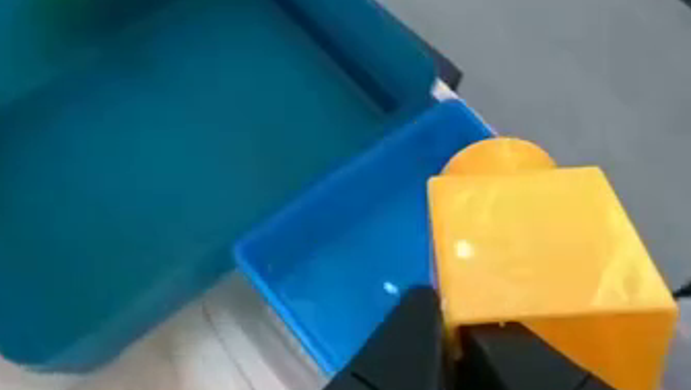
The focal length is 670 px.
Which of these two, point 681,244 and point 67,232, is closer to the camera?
point 67,232

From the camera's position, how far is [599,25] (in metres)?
1.690

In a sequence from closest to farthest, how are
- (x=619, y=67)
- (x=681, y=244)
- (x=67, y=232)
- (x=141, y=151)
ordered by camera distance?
(x=67, y=232) → (x=141, y=151) → (x=681, y=244) → (x=619, y=67)

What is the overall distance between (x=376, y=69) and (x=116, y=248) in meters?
0.181

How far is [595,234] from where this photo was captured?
101 mm

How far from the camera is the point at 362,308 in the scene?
14.40 inches

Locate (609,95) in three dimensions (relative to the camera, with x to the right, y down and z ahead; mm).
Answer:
(640, -240, 1587)

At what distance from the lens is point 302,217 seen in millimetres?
337

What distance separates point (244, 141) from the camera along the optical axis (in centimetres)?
40.9

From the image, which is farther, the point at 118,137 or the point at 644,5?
the point at 644,5

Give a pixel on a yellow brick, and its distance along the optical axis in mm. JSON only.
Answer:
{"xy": [547, 265], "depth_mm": 96}

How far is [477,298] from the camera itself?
0.092 m

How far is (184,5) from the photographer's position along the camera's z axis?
0.447 m

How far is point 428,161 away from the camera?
15.33 inches

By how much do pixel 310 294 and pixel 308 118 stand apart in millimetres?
115

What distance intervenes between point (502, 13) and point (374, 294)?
1.453m

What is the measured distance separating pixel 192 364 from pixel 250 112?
156 mm

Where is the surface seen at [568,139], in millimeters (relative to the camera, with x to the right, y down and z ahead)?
(513, -128, 1515)
